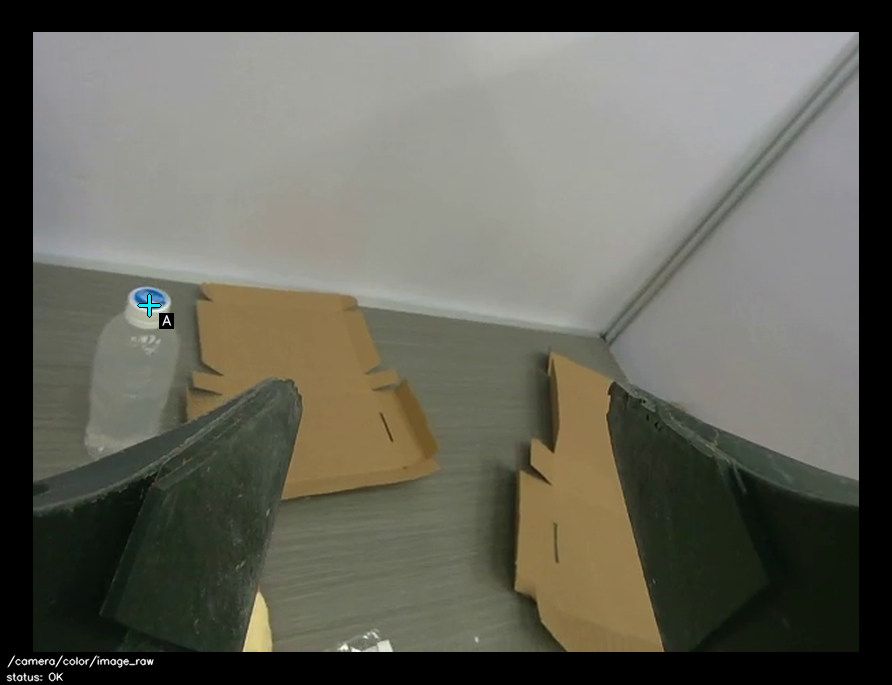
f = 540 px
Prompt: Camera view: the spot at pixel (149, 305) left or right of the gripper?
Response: Left, that's it.

